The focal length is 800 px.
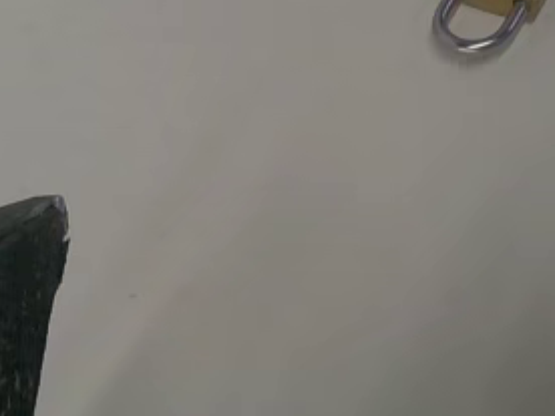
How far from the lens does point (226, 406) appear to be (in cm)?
15.1

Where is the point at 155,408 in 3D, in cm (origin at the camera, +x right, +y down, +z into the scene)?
(-2.3, 3.8, 15.3)

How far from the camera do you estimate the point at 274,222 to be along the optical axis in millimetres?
170

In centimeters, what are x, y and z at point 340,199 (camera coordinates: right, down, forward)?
(1.3, -0.2, 16.9)

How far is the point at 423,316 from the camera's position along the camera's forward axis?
151 millimetres

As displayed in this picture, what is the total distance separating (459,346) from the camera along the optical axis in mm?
145

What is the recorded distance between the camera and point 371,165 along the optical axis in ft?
0.561

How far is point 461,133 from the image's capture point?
169 mm

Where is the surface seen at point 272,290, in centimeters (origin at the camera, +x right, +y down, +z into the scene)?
(-0.1, 1.6, 16.3)

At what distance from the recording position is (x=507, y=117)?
16.9cm

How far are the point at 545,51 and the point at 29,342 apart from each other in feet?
0.432

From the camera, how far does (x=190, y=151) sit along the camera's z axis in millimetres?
183

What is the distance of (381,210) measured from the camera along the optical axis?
0.166 meters
